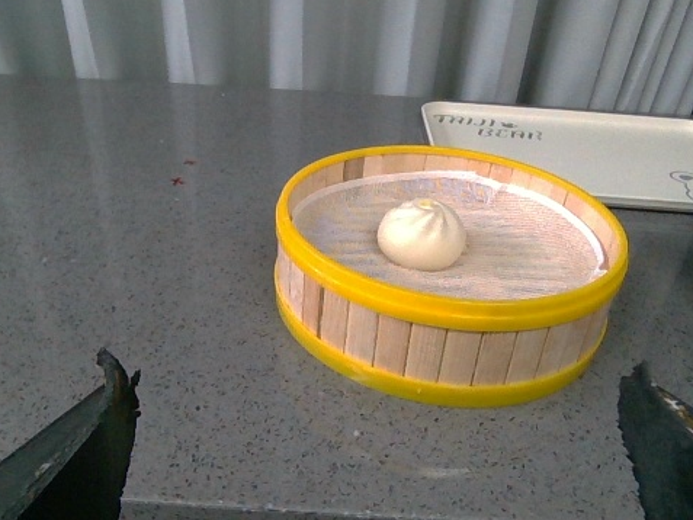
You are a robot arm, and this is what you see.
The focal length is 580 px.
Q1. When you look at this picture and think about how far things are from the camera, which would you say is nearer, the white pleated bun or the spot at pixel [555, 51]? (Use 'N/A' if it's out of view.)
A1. white pleated bun

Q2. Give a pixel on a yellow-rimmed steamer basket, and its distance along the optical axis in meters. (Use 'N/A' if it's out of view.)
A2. [438, 337], 0.296 m

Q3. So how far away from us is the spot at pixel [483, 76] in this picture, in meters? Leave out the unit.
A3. 0.827

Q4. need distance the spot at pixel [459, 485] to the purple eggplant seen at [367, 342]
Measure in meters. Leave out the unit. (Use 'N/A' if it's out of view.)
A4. N/A

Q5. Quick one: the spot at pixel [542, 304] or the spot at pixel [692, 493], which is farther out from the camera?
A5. spot at pixel [542, 304]

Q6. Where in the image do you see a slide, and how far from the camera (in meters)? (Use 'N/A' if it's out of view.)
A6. N/A

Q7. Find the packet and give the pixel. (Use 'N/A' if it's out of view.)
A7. N/A

